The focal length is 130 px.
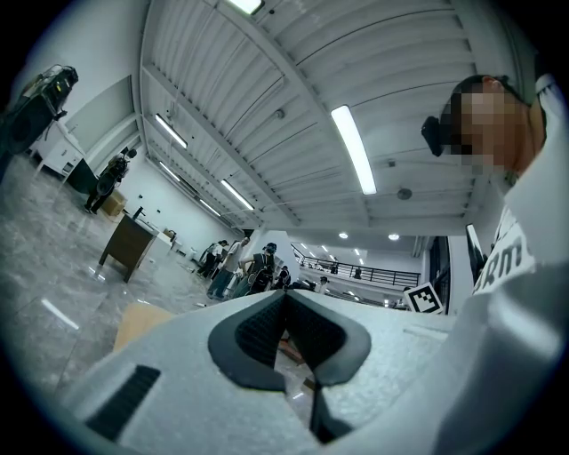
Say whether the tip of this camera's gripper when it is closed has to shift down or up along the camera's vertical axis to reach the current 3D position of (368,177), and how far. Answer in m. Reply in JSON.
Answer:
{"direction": "up", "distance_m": 0.628}

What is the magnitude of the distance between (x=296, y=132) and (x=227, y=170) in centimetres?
234.1

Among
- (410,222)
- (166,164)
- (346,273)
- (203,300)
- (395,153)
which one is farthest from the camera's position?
(346,273)

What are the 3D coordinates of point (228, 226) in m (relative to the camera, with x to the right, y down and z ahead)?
(-2.549, 0.136, 5.651)

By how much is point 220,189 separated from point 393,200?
466.8 centimetres

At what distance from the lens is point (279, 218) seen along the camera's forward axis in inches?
169.79

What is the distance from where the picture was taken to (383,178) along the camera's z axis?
5.602 ft

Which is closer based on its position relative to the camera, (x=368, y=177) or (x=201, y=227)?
(x=368, y=177)

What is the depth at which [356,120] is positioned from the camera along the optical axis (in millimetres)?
1271

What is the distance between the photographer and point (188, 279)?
9.782 ft

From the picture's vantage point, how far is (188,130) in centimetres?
250.9

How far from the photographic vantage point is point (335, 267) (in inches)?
217.09

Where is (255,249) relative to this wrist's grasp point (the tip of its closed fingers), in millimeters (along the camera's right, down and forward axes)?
(-1100, 900, 4636)

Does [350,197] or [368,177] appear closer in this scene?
[368,177]

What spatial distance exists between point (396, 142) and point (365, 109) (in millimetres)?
552

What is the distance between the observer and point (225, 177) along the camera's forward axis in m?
3.67

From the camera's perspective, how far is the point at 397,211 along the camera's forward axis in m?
2.01

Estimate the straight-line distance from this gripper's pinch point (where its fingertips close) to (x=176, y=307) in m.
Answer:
2.38

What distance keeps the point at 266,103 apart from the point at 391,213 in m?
2.80

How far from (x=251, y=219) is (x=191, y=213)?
274.3 centimetres

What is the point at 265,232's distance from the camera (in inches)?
198.81

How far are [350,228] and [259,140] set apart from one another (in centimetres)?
259.0

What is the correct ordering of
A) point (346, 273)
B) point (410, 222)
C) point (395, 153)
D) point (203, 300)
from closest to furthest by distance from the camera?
1. point (395, 153)
2. point (410, 222)
3. point (203, 300)
4. point (346, 273)

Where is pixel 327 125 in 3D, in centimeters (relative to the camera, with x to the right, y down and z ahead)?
(52.7, -122.8, 142.8)

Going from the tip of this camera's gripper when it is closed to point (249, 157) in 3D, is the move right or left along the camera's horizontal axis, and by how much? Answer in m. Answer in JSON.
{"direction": "left", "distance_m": 0.773}

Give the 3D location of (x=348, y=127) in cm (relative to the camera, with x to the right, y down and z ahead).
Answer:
(63.3, -97.3, 111.9)
